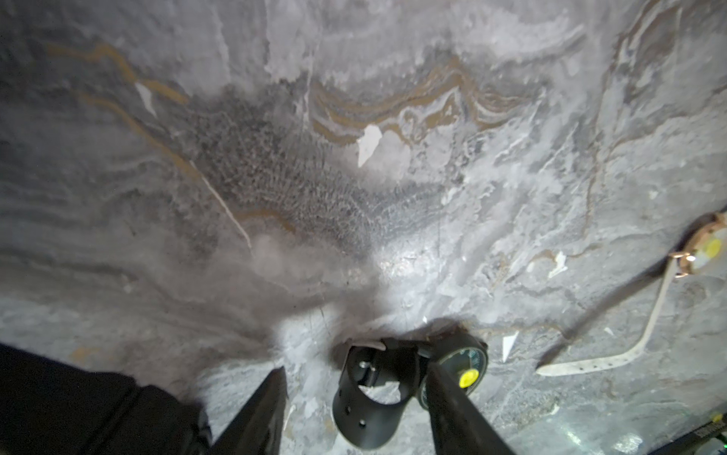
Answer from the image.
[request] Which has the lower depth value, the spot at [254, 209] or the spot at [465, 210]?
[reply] the spot at [254, 209]
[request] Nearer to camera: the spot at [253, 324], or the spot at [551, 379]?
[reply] the spot at [253, 324]
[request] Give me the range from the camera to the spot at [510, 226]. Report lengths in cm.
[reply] around 11.2 centimeters
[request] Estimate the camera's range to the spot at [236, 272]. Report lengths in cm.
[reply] around 8.7 centimeters
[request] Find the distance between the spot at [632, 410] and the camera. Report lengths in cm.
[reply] around 21.9 centimeters
